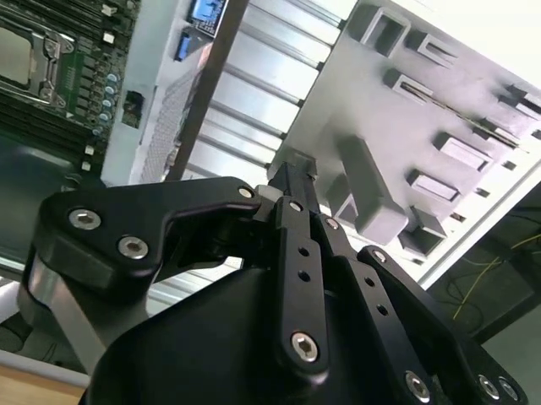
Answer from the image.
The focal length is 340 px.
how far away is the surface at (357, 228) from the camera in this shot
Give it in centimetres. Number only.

24.6

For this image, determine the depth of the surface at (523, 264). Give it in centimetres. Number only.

136.8

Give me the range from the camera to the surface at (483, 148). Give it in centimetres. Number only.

34.8

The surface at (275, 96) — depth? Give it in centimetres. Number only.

33.6

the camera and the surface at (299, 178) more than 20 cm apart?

no

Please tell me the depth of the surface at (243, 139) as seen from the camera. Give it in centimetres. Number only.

36.1

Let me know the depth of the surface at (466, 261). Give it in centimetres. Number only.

147.1

